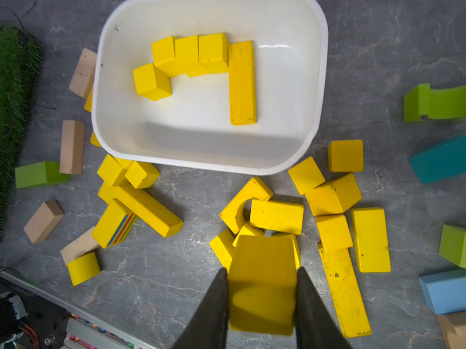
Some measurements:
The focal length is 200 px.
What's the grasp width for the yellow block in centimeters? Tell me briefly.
I'd estimate 2.9 cm.
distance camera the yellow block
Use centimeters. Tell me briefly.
That's 8.1 cm.
